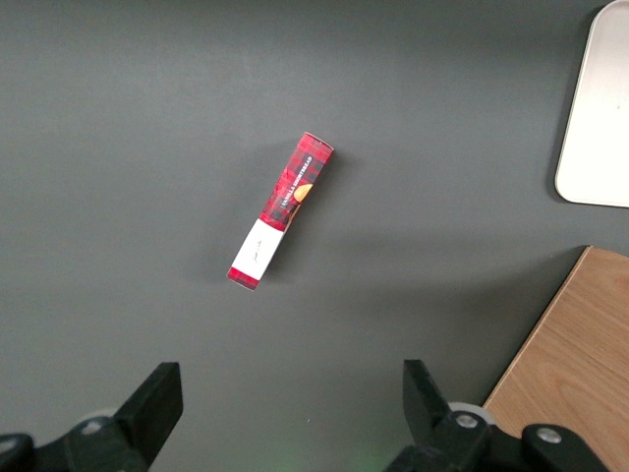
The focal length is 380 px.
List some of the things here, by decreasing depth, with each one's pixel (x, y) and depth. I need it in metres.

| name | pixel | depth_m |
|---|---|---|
| white tray | [594, 166] | 0.535 |
| red plaid box | [311, 154] | 0.445 |

